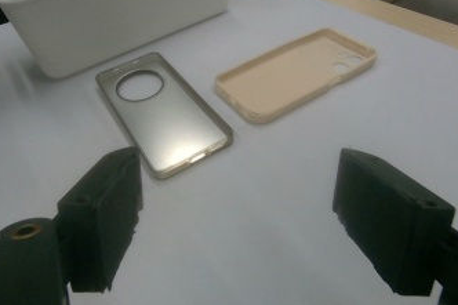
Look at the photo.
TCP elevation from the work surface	111 millimeters
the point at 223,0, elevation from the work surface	19 millimeters
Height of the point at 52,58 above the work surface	31 millimeters
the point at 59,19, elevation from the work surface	68 millimeters
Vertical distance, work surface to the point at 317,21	0 millimeters
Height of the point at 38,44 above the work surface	50 millimeters
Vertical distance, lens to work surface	200 millimeters
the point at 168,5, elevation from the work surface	42 millimeters
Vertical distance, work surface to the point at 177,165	0 millimeters
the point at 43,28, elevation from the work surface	64 millimeters
